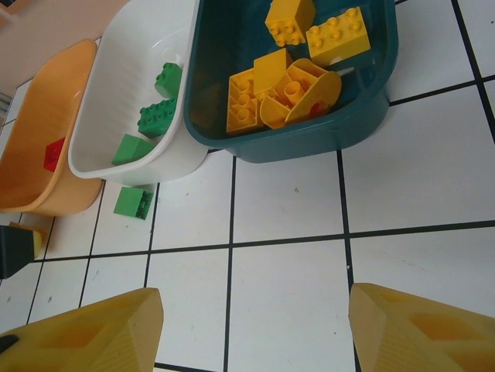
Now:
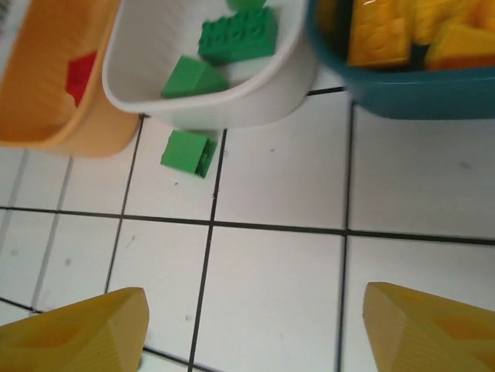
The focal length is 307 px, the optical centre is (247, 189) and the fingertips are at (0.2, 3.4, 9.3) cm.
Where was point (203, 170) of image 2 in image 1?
[143, 213]
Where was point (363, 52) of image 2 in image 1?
[235, 122]
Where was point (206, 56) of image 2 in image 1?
[143, 132]
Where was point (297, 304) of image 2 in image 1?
[202, 303]
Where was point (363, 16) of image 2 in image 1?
[234, 99]
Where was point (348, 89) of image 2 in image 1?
[224, 148]
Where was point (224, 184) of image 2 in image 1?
[157, 222]
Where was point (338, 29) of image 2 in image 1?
[220, 109]
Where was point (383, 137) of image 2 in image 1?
[253, 177]
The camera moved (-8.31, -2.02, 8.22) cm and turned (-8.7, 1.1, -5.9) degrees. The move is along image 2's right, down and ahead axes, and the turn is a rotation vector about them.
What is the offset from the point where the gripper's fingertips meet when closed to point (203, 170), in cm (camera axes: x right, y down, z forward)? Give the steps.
Match in image 1: (143, 213)
Lens distortion: small
Corrected for the turn = (143, 213) rotated by (8.7, -1.1, 5.9) degrees = (137, 155)
Parallax in x = 137 - 203 = -66 px
Pixels from centre = 137 - 247 = -110 px
Depth = (focal length × move right - pixels from centre × move ahead) / parallax = (307 × (-8.31) - (-110) × 8.22) / (-66) = (-2551.17 - (-904.2)) / (-66) = -1646.97 / (-66) = 25.0 cm
Right of the camera = (x - centre x) × depth / focal length = (203 - 247) × 25.0 / 307 = -3.6 cm
Down from the camera = (y - centre y) × depth / focal length = (170 - 189) × 25.0 / 307 = -1.5 cm
Offset = (right, down, depth) - fingertips = (-3.6, -1.5, 25.0) - (0.2, 3.4, 9.3) = (-3.8, -4.9, 15.7) cm
If I closed now, would that point be between the fingertips? no
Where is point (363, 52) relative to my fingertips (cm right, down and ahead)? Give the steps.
Match in image 1: (235, 122)
Lens distortion: small
Corrected for the turn = (235, 122) rotated by (8.7, -1.1, 5.9) degrees = (238, 70)
Parallax in x = 238 - 363 = -125 px
Pixels from centre = 238 - 247 = -9 px
Depth = (focal length × move right - pixels from centre × move ahead) / parallax = (307 × (-8.31) - (-9) × 8.22) / (-125) = (-2551.17 - (-73.98)) / (-125) = -2477.19 / (-125) = 19.8 cm
Right of the camera = (x - centre x) × depth / focal length = (363 - 247) × 19.8 / 307 = 7.5 cm
Down from the camera = (y - centre y) × depth / focal length = (52 - 189) × 19.8 / 307 = -8.8 cm
Offset = (right, down, depth) - fingertips = (7.5, -8.8, 19.8) - (0.2, 3.4, 9.3) = (7.3, -12.2, 10.5) cm
If I closed now, would that point be between the fingertips? no
